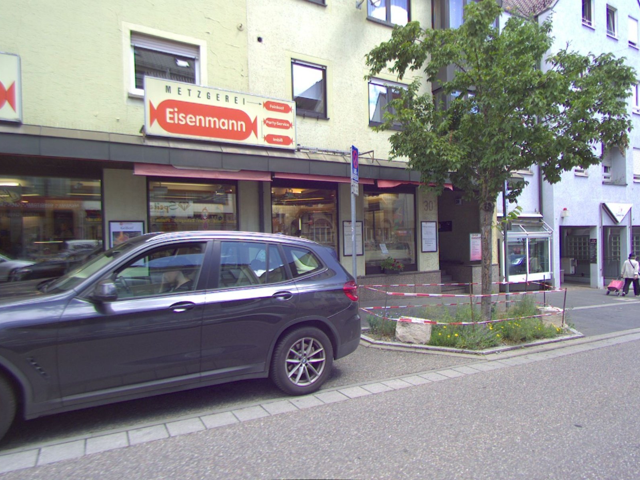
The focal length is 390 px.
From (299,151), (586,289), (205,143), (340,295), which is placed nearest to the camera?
(340,295)

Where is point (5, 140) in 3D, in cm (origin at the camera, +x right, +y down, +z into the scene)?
(-473, -144, 590)

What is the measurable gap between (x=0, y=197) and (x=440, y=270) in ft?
45.1

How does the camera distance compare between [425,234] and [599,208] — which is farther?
[599,208]

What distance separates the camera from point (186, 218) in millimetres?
14255

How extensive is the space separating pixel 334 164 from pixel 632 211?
16.9 m

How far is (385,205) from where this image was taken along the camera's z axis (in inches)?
507

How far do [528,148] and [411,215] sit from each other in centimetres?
500

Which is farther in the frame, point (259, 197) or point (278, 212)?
point (278, 212)

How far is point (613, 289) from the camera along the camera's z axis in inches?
550

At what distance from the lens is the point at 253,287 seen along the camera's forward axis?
4035 millimetres

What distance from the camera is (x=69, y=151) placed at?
251 inches

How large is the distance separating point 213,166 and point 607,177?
18.6m

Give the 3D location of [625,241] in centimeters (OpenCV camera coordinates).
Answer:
(1373, 9, 1780)

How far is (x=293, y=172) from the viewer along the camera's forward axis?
843cm

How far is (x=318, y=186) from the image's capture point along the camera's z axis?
1004cm

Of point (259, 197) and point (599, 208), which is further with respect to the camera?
point (599, 208)

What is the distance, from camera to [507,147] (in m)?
6.48

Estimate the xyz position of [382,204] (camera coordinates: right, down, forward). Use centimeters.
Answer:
(205, -112, 1290)

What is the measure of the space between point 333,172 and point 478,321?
14.3 ft

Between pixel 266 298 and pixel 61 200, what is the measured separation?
11371mm

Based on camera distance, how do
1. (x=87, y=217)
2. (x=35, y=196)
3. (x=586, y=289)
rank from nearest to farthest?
1. (x=35, y=196)
2. (x=87, y=217)
3. (x=586, y=289)

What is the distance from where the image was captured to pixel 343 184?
33.8 feet
